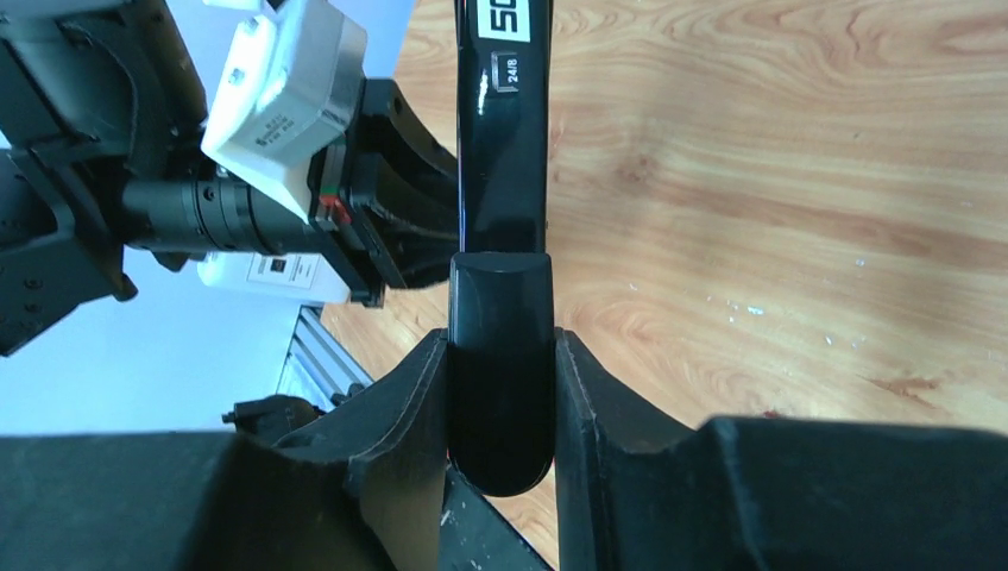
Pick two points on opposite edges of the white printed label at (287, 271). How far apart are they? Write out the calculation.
Real size: about 7.0 cm
Edge pixels: (250, 271), (316, 271)
Apparent size = 316 - 250 = 66 px
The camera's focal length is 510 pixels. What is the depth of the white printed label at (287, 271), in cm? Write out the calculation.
Distance from the camera = focal length * real size / apparent size = 510 * 7.0 / 66 = 54.1 cm
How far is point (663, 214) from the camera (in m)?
0.327
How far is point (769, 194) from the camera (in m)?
0.281
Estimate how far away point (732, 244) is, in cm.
29.1
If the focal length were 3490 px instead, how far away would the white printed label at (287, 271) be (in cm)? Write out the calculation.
Distance from the camera = focal length * real size / apparent size = 3490 * 7.0 / 66 = 370.2 cm
